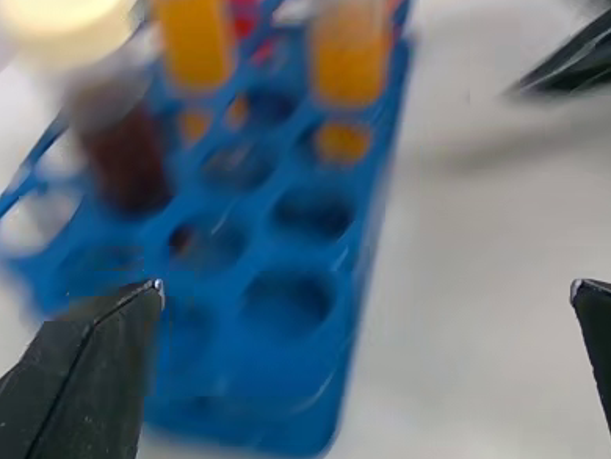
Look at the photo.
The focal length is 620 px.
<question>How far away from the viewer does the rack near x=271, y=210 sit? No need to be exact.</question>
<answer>21 cm</answer>
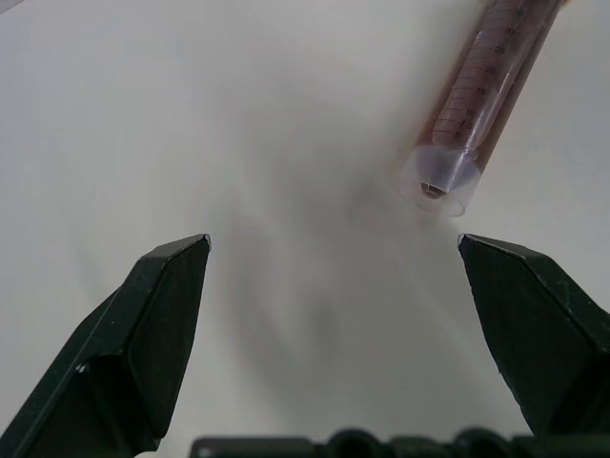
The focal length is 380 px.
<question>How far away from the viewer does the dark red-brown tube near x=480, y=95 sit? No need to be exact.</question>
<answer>14 cm</answer>
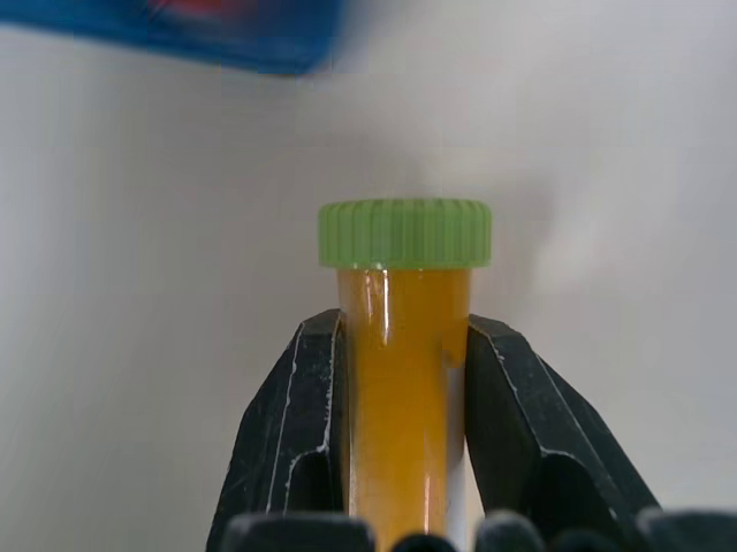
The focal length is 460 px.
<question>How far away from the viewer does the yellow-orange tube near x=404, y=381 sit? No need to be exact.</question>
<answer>8 cm</answer>
